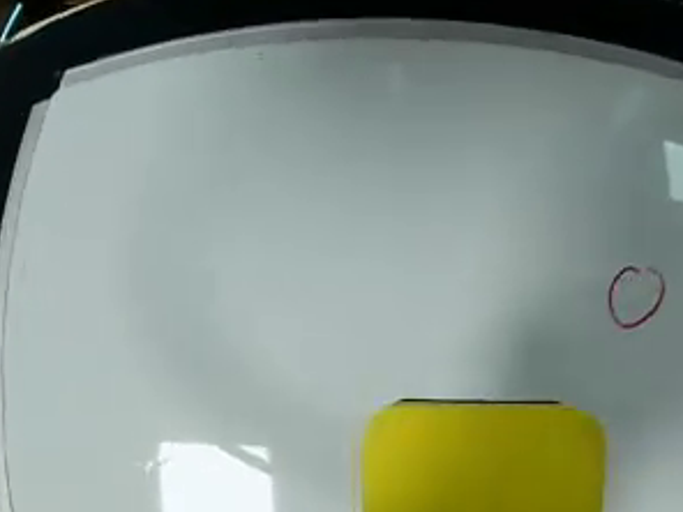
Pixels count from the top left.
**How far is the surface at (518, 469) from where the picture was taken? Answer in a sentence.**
It's 7.9 centimetres away.

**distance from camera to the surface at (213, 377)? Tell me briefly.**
Roughly 22.7 centimetres.

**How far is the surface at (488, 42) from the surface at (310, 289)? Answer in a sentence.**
That's roughly 17.0 centimetres.

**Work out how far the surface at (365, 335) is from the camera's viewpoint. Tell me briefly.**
Somewhere near 22.1 centimetres.

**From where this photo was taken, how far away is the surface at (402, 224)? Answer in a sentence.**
Its depth is about 23.2 centimetres.

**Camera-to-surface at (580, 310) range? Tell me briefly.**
Roughly 21.1 centimetres from the viewpoint.

